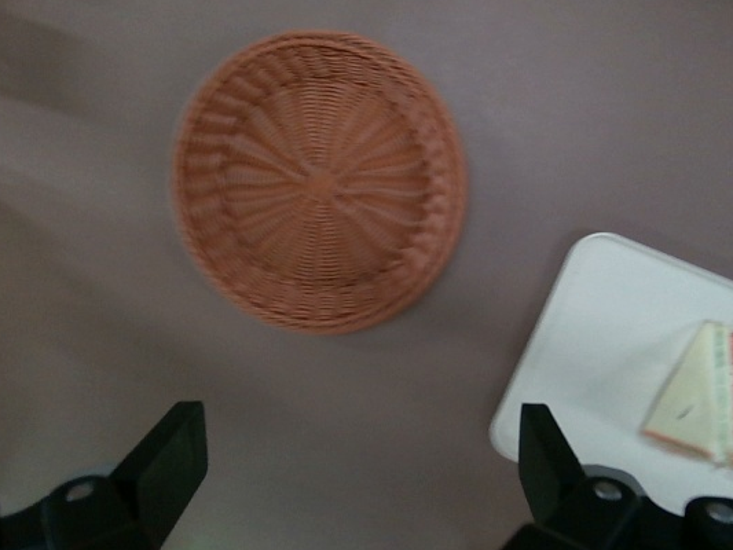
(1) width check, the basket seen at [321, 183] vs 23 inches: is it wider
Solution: no
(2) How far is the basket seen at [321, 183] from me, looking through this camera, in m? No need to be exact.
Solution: It's about 0.56 meters away.
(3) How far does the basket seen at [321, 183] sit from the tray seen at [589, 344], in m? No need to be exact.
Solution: Around 0.33 meters.
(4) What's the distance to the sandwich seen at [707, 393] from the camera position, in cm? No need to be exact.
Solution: It's 56 centimeters away.
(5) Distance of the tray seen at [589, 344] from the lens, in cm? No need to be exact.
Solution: 56 centimeters, roughly.
